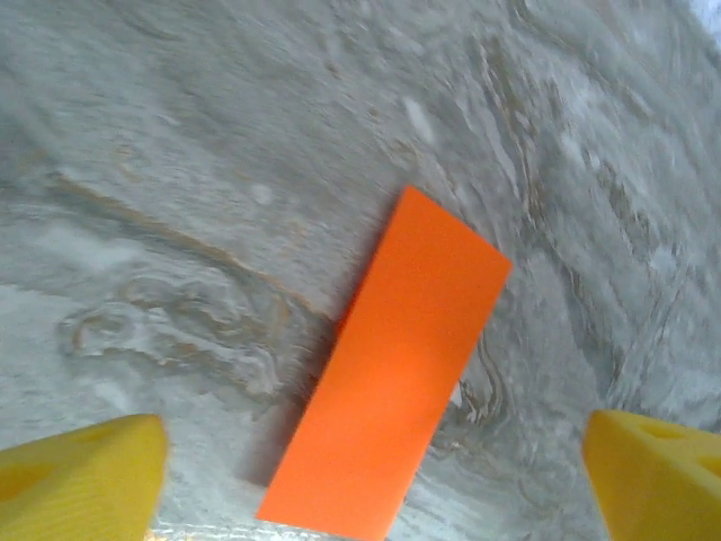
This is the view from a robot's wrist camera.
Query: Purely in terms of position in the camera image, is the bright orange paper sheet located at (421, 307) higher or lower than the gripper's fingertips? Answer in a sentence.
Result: In the camera image, the bright orange paper sheet located at (421, 307) appears higher than the gripper's fingertips.
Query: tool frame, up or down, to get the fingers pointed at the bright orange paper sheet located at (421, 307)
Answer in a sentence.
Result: In gripper coordinates, the vertical direction toward the bright orange paper sheet located at (421, 307) is down.
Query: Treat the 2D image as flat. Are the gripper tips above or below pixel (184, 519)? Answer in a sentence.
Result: In the 2D image, the gripper tips are above pixel (184, 519).
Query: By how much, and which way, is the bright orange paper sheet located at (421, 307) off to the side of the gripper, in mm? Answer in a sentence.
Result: Measured sideways from the fingers, the position of the bright orange paper sheet located at (421, 307) is 30 mm to the right.
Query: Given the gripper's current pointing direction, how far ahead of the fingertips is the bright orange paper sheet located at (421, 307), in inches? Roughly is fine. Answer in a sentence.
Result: Moving straight along its axis, the tool tip reaches the level of the bright orange paper sheet located at (421, 307) after 6 in.
